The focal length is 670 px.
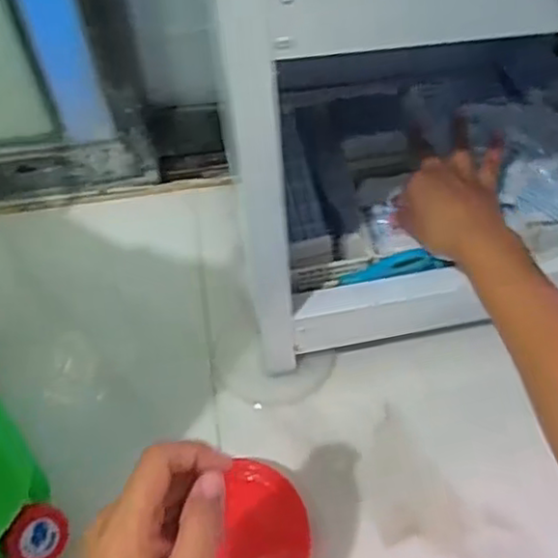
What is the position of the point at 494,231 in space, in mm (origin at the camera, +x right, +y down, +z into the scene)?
(151, -33, 457)

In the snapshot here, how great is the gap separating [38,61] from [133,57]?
8.7 centimetres

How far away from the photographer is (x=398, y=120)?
0.641 meters

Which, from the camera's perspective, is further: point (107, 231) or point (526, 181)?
point (107, 231)

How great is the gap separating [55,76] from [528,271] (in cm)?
48.9

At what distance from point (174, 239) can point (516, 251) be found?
0.369 metres

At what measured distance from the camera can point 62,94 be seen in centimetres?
68.6

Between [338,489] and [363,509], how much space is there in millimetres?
24

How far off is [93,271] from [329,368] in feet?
0.855

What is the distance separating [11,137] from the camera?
688 millimetres

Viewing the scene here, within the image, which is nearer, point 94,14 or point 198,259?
point 94,14

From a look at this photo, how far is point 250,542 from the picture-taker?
0.491 meters

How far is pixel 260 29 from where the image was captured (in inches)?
13.75

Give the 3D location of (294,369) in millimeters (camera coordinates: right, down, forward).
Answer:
(15, 77, 580)

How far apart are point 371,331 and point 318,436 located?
99 millimetres

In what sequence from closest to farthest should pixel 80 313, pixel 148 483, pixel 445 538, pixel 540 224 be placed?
pixel 148 483 → pixel 445 538 → pixel 540 224 → pixel 80 313

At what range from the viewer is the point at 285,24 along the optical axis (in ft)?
1.132

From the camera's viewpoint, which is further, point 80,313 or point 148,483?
point 80,313

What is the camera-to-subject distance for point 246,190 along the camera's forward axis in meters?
0.430

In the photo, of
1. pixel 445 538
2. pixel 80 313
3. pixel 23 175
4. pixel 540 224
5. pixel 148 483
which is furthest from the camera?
pixel 23 175

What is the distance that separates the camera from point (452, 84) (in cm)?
66.7

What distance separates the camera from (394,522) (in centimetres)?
50.8

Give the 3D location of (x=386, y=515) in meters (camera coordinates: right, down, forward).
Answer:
(0.083, 0.179, 0.512)
